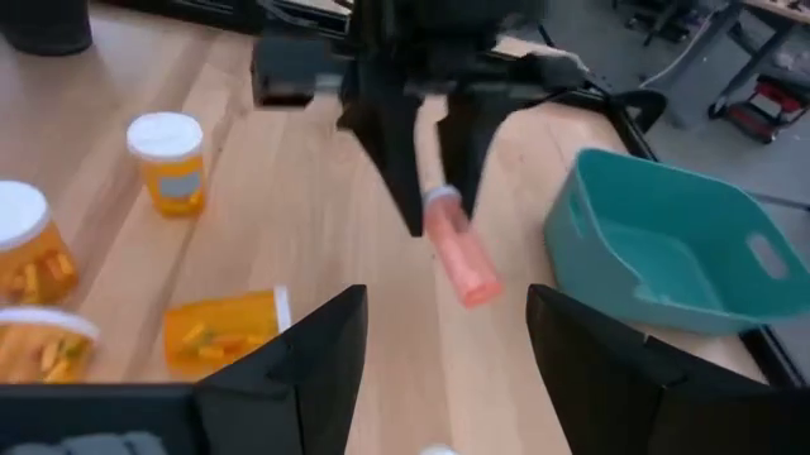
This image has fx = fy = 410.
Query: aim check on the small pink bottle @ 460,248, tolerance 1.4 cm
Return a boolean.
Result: false
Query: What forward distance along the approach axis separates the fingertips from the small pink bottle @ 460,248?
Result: 9 cm
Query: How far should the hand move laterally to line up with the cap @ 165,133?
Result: left by 17 cm
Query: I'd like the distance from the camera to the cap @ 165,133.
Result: 27 cm
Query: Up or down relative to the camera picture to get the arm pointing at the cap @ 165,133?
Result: up
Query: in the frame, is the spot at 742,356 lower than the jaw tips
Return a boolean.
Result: true
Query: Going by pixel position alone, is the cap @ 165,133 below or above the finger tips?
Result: above
